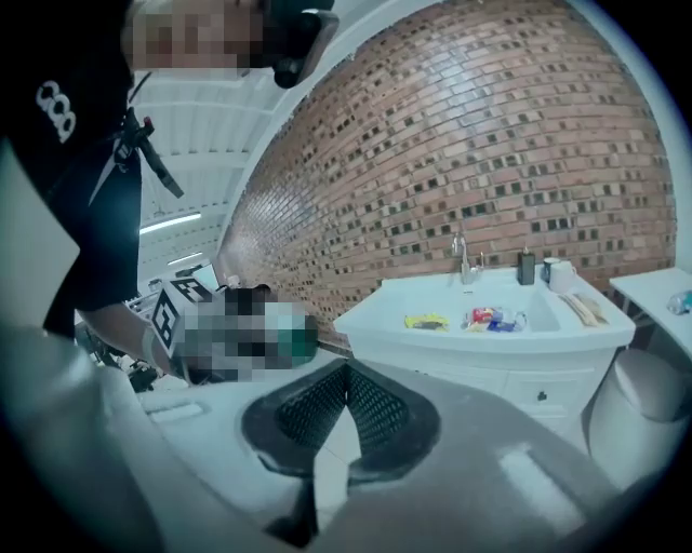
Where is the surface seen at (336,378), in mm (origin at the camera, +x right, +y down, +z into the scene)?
(-7, 65, 94)

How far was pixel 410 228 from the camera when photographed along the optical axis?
0.855 meters

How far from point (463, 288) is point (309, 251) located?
1.215m

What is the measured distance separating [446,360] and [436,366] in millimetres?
53

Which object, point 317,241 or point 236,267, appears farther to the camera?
point 236,267

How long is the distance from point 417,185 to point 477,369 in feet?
2.787

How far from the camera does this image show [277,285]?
83.77 inches

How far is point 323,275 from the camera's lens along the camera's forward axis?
144.3cm

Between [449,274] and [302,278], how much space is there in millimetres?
1341

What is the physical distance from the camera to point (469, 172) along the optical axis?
0.576 metres

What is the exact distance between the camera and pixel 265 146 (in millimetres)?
1384

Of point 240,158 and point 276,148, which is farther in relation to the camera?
point 240,158

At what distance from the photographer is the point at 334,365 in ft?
0.319

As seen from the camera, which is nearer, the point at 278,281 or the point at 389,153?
the point at 389,153

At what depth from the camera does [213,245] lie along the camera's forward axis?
3919 mm

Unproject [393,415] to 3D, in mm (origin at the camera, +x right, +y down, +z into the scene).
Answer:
(22, 67, 64)

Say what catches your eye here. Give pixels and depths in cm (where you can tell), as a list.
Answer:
- white toilet (637, 406)
- faucet (462, 259): 73.3 cm
- sink basin (488, 319): 55.0 cm

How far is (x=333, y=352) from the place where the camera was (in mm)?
1673
